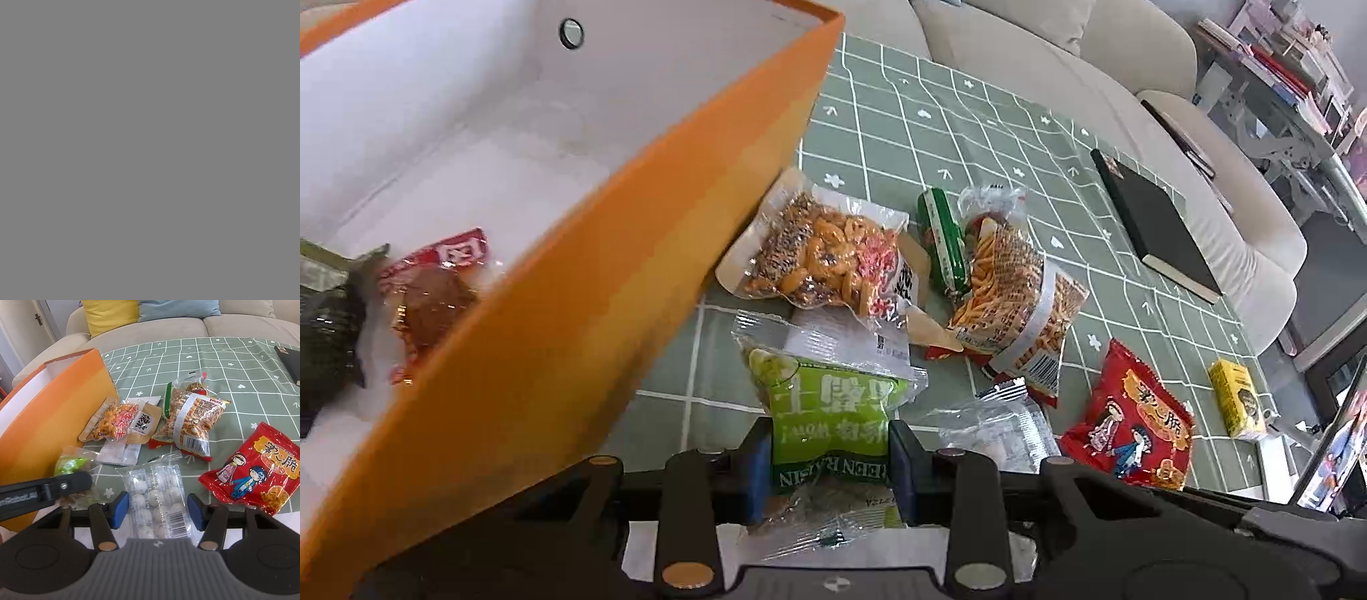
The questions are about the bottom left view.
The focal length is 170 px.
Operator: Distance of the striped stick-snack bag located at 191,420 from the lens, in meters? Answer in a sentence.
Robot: Along the camera's viewing axis, the striped stick-snack bag located at 191,420 is 0.180 meters out.
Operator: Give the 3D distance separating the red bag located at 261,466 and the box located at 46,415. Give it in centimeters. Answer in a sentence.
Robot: The distance from the red bag located at 261,466 to the box located at 46,415 is 26.4 centimeters.
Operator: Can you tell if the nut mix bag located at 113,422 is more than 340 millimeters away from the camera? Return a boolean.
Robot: false
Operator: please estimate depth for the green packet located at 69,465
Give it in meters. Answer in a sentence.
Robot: From where the picture was taken, the green packet located at 69,465 is about 0.166 meters away.
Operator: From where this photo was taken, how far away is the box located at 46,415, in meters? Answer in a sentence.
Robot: Along the camera's viewing axis, the box located at 46,415 is 0.199 meters out.
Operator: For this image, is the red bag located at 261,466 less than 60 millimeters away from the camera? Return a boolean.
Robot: false
